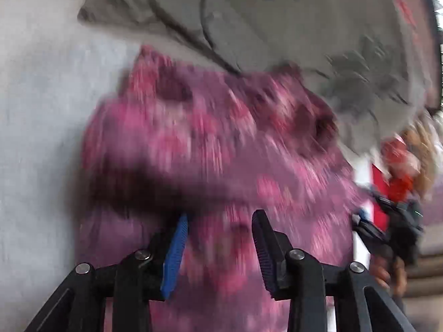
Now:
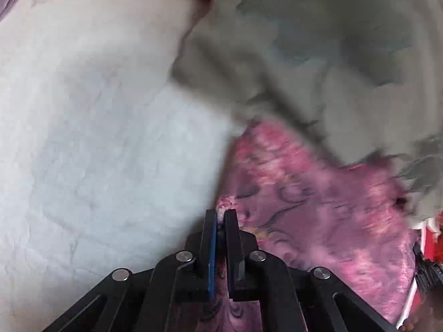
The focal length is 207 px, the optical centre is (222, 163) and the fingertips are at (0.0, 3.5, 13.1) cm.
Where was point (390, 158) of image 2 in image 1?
[300, 69]
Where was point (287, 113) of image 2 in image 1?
[177, 30]
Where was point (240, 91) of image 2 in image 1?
[133, 16]
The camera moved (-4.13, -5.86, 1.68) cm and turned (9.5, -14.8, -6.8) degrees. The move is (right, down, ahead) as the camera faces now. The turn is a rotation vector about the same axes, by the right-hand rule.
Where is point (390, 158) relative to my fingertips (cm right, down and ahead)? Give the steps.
Same point in image 1: (300, 69)
Lens distortion: too large to triangulate
Depth: about 17.0 cm
Right of the camera: about 18.2 cm
Down from the camera: about -0.6 cm
Offset = (right, down, depth) - fingertips = (18.2, -0.6, 17.0) - (0.0, 3.5, 13.1) = (18.2, -4.1, 3.9) cm
Is that point where the fingertips would close? no
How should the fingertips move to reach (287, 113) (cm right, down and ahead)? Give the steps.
Same point in image 1: (177, 30)
Lens distortion: too large to triangulate
Depth: about 14.4 cm
Right of the camera: about 4.8 cm
Down from the camera: about -3.7 cm
Offset = (right, down, depth) - fingertips = (4.8, -3.7, 14.4) - (0.0, 3.5, 13.1) = (4.8, -7.2, 1.3) cm
Is that point where the fingertips would close? no
